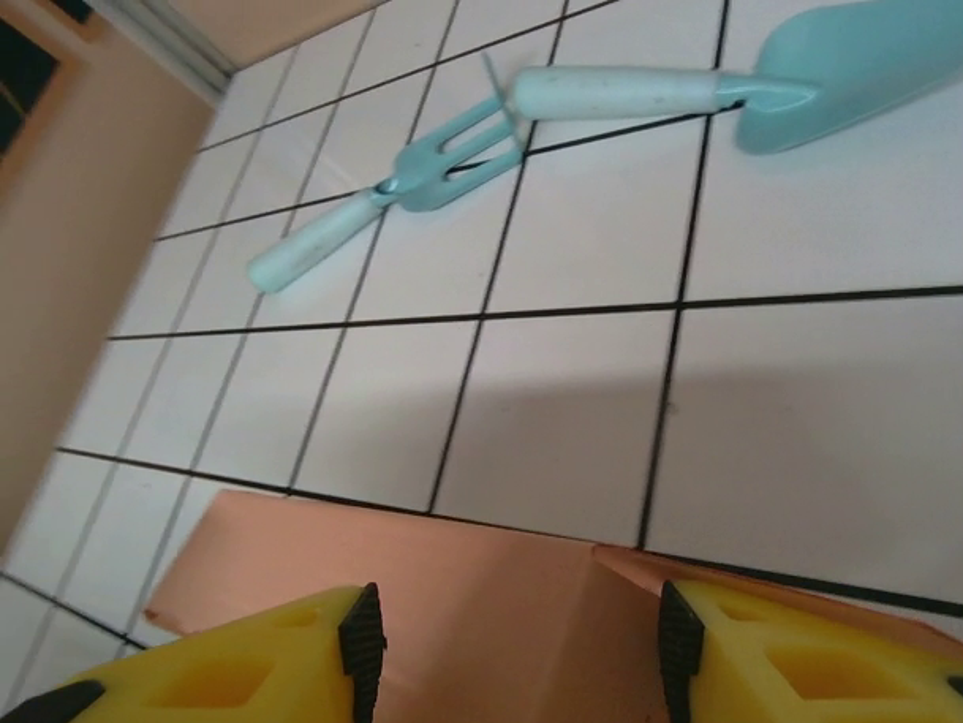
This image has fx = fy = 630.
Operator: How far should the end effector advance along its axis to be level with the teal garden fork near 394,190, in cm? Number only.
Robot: 32.0
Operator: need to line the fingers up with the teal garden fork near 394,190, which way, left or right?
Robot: left
